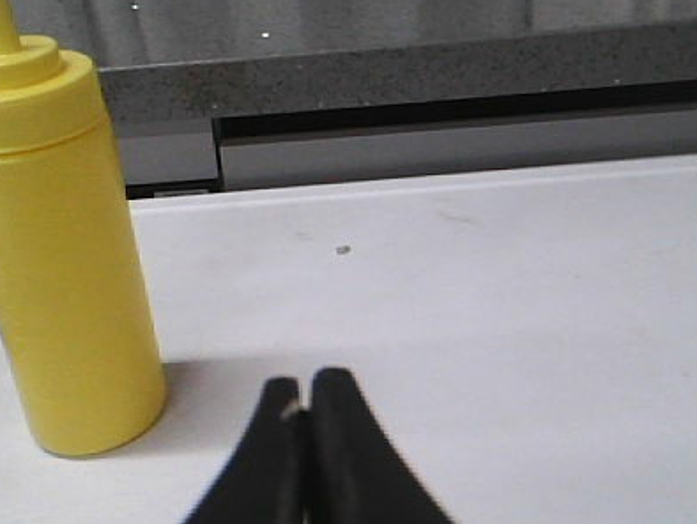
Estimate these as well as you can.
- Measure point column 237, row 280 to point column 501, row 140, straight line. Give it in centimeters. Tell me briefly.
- 21.5 cm
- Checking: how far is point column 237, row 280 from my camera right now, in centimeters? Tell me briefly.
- Estimated at 49.6 cm.
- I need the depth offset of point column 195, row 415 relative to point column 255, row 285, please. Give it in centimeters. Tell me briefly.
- That's about -9.1 cm.
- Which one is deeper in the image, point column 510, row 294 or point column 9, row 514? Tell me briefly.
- Point column 510, row 294.
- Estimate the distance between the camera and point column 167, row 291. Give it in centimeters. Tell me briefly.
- Roughly 49.2 cm.
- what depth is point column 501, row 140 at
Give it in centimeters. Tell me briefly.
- That's 59.5 cm.
